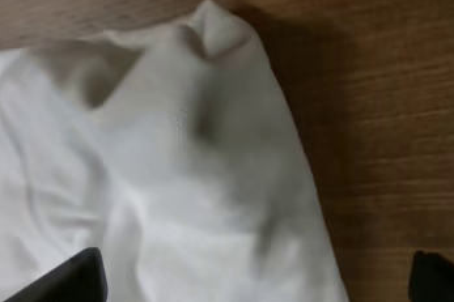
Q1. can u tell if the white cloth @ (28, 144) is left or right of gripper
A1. Left.

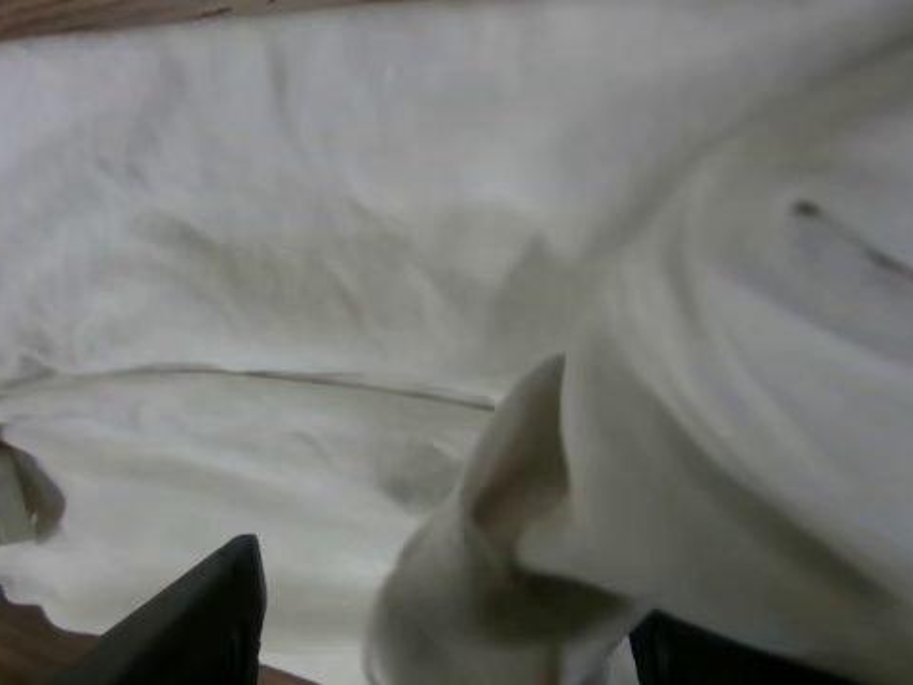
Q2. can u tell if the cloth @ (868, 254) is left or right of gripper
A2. Right.

